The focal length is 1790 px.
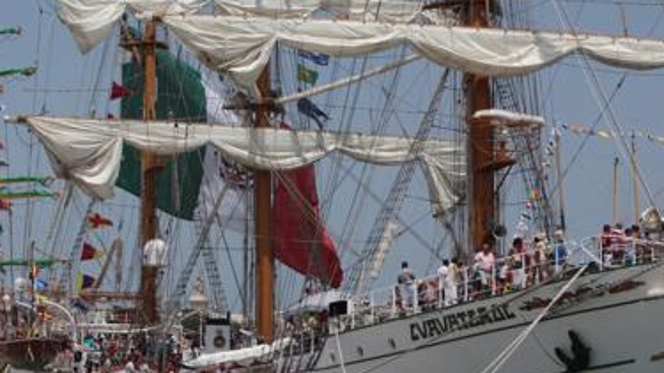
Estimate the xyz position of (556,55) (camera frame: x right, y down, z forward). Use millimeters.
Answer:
(4687, -2732, 37512)

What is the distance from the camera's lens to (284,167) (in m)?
47.4

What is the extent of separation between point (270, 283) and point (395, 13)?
9.01 metres

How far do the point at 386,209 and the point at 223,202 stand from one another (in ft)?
36.0

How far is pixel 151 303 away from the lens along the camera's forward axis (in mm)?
52824

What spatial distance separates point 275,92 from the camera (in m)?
48.5

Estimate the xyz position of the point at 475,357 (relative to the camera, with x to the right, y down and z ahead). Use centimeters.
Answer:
(241, 289, 3024)

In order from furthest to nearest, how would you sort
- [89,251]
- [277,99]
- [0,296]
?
[0,296], [89,251], [277,99]

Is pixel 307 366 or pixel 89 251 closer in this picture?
pixel 307 366

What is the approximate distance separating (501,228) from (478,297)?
196 inches

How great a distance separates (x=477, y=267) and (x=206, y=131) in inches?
745

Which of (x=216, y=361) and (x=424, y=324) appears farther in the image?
(x=216, y=361)

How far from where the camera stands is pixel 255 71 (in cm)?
4305

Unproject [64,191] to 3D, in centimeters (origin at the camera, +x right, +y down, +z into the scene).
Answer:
(-871, 17, 5821)

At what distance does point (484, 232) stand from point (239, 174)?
17419mm

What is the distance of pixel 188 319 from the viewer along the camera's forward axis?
5211 centimetres

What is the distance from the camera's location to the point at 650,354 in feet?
87.7

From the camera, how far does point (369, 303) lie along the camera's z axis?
115 ft

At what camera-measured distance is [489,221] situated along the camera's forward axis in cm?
3539

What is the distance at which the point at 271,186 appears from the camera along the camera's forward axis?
4851 centimetres

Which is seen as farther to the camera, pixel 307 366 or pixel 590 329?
pixel 307 366

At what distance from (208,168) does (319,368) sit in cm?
1841

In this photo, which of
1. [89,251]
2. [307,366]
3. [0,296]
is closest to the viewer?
[307,366]
